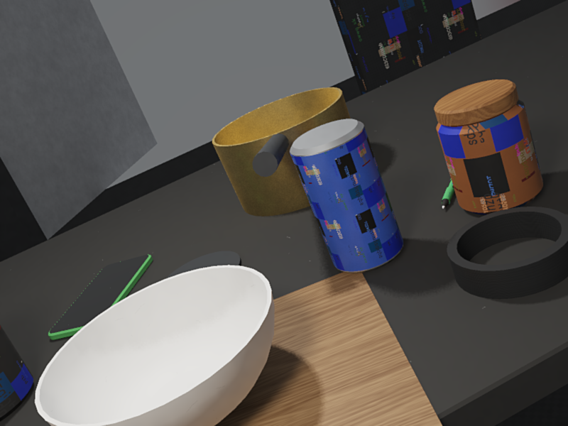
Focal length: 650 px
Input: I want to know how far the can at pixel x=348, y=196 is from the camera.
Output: approx. 53.3 cm
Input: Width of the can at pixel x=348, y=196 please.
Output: approx. 6.3 cm
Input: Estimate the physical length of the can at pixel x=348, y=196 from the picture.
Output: approx. 13.2 cm
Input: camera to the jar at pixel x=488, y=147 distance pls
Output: approx. 54.2 cm
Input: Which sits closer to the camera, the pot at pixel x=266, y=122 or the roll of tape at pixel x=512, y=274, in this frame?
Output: the roll of tape
